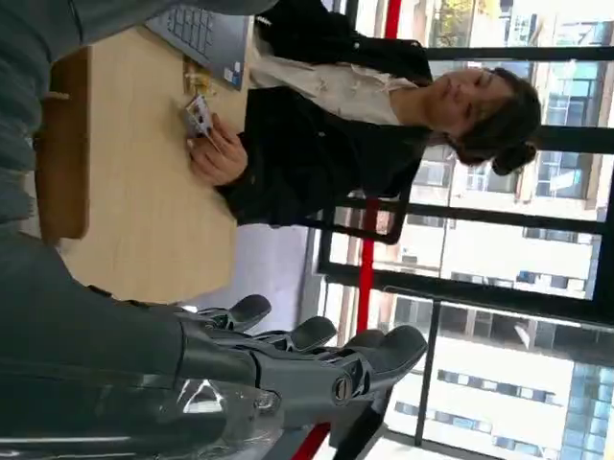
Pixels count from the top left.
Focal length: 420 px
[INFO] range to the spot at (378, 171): 918 mm
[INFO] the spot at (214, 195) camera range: 704 mm
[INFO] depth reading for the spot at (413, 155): 942 mm
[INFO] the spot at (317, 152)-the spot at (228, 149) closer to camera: The spot at (228, 149)
